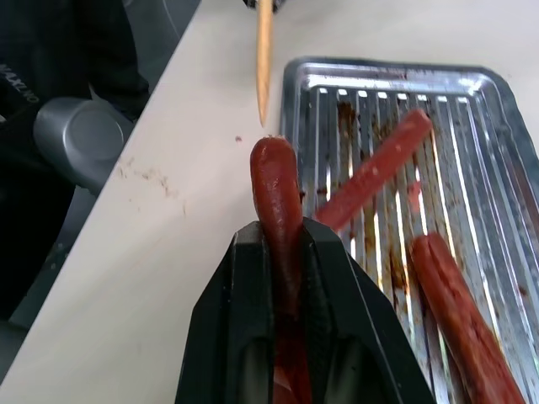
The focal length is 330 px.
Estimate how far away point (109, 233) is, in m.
0.173
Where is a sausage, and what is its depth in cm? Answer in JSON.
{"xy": [487, 378], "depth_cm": 12.3}
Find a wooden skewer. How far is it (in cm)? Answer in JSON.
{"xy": [264, 24], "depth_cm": 12.6}
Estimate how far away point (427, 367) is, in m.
0.138
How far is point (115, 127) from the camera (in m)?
0.351
